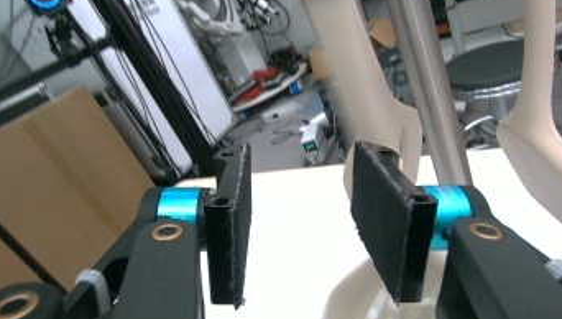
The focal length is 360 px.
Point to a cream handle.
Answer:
(340, 61)

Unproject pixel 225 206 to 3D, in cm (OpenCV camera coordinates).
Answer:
(-1.1, 1.0, 7.3)

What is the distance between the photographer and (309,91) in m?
2.796

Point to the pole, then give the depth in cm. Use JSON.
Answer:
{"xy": [418, 69], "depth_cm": 17.8}

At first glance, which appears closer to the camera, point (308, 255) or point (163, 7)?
point (308, 255)

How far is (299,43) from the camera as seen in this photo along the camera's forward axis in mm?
3247

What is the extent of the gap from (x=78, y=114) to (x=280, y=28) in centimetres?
192.9

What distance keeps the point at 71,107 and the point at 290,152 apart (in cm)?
121.2

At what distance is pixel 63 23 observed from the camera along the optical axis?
1.161 metres

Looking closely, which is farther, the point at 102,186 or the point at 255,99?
the point at 255,99

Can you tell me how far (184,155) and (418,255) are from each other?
167.7 cm

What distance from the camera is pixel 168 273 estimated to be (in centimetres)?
5.5

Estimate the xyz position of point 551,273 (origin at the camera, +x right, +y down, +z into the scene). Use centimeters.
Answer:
(4.1, 1.8, 5.6)

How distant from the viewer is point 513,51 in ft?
3.561

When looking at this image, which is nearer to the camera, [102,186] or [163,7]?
[102,186]

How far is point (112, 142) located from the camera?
6.525 ft

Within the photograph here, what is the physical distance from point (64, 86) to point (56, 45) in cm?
99.9

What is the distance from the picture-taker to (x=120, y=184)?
6.516ft

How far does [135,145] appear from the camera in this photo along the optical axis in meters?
2.163
